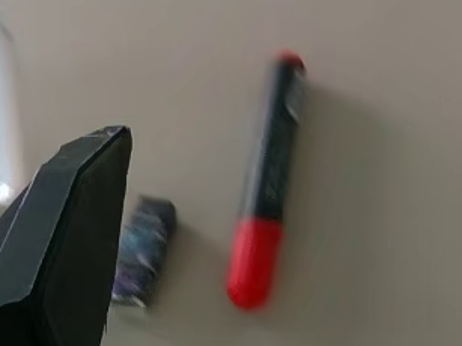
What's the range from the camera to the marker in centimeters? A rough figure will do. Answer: 22 centimetres.
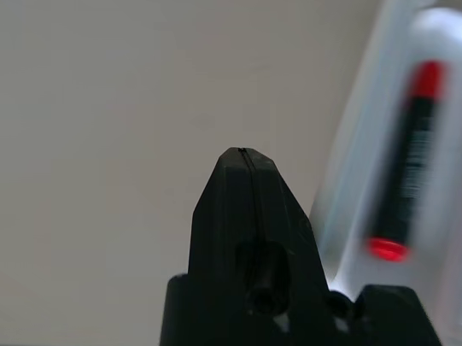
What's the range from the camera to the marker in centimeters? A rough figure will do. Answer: 17 centimetres.
